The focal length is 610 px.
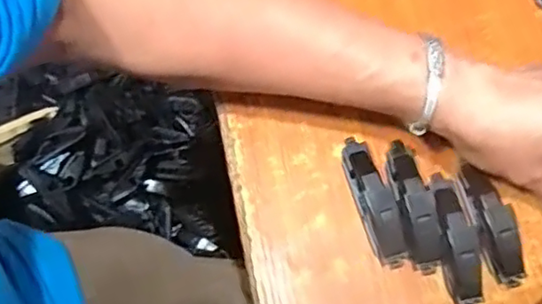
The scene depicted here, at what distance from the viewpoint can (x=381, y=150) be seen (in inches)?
15.34

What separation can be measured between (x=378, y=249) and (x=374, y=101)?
0.307 ft

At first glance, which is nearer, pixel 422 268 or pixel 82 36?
pixel 82 36

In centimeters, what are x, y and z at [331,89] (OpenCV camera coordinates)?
(3.3, -3.4, 33.0)

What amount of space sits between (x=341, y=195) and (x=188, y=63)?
128 millimetres

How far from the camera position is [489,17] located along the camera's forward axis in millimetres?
425

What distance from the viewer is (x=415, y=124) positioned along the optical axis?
33.4 centimetres

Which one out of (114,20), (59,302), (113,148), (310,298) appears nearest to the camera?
(114,20)

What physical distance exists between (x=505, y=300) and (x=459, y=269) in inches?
1.48

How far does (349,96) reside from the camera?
1.086ft

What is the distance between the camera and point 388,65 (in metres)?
0.321

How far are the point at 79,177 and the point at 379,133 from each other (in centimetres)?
44.5

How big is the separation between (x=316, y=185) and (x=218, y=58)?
10.9cm

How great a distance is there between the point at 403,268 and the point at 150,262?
7.67 inches

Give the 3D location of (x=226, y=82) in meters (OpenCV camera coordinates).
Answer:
(-0.024, -0.038, 0.335)

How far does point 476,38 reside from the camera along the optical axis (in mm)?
418

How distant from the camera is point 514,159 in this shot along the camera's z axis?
13.10 inches

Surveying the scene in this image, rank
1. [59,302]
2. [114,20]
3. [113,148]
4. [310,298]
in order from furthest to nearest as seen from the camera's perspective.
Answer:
[113,148] → [59,302] → [310,298] → [114,20]

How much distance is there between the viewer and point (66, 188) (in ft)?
2.360

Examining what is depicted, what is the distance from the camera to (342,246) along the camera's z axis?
0.369 meters

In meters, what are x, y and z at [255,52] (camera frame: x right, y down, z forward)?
(-0.008, -0.051, 0.315)

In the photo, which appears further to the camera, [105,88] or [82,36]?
[105,88]

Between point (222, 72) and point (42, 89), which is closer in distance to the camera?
point (222, 72)
